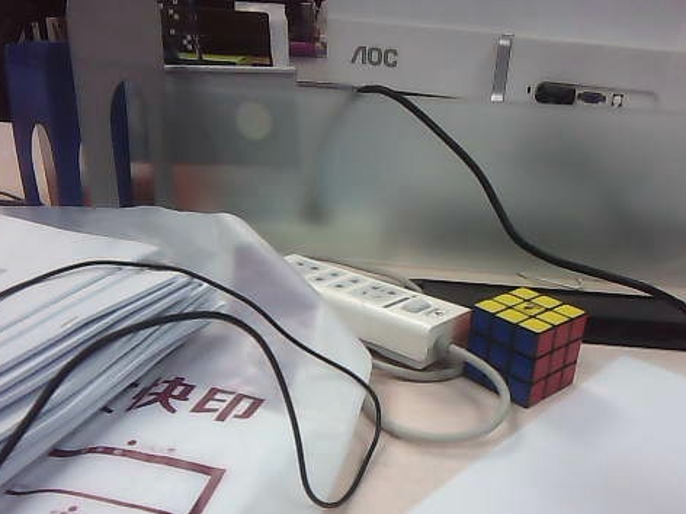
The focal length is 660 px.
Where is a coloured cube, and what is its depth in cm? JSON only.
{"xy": [528, 333], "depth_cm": 42.8}
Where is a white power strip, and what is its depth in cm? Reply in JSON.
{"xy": [409, 325], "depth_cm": 46.1}
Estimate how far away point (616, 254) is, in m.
0.662
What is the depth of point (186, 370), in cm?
41.2
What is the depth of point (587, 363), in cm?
50.9
